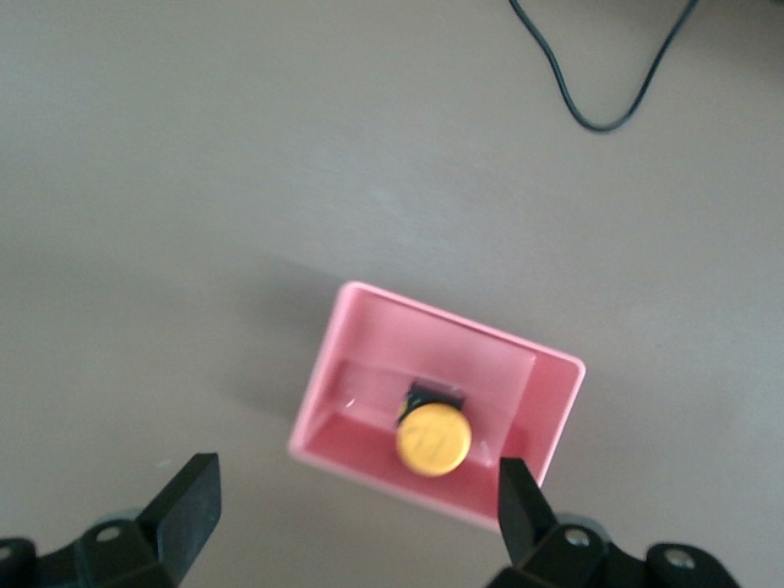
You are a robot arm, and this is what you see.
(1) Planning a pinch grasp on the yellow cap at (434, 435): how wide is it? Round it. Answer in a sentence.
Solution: In reality, the yellow cap at (434, 435) is 0.04 m wide.
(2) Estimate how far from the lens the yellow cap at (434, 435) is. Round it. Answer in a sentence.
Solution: The yellow cap at (434, 435) appears at a camera distance of 0.26 m.
